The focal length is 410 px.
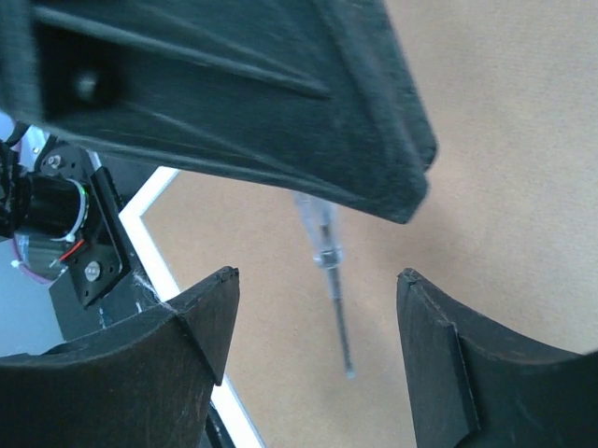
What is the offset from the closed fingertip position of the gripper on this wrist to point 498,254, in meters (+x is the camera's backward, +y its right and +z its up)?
(-0.068, 0.106, 0.002)

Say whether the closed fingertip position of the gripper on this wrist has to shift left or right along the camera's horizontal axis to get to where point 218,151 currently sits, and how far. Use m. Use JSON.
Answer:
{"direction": "left", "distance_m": 0.023}

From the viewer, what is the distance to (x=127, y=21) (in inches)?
2.85

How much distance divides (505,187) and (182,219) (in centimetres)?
24.6

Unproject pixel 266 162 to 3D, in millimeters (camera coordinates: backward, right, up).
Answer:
(-90, -7, 13)

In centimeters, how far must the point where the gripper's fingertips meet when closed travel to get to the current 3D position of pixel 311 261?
12.8

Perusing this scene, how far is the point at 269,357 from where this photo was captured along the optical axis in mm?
280

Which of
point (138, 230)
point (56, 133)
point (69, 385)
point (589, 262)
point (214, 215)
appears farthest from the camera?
point (138, 230)

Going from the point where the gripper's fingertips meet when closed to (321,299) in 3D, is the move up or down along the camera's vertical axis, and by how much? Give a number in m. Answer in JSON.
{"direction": "down", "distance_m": 0.031}

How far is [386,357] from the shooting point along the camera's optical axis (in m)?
0.239

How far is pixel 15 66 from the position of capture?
0.235 feet

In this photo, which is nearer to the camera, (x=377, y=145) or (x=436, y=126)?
(x=377, y=145)

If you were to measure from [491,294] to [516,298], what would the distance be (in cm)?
1.3

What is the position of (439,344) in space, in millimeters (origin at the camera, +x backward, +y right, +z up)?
(-87, 31, -27)

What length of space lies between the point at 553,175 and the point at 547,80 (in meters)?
0.056

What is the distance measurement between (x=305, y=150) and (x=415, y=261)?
0.568 ft

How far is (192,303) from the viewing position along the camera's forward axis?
0.107 m

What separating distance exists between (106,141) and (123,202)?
0.360 m

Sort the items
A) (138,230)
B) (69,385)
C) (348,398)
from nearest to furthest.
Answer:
(69,385)
(348,398)
(138,230)

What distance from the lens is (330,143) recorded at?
8.4 cm

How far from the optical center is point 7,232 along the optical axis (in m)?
0.370

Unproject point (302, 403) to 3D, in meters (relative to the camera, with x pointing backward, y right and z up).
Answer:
(-0.262, 0.002, -0.117)

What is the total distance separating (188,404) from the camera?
0.330 ft

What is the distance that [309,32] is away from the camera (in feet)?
0.236

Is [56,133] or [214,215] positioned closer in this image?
[56,133]

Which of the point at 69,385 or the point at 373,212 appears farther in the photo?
the point at 373,212

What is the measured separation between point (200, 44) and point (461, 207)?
0.195 meters
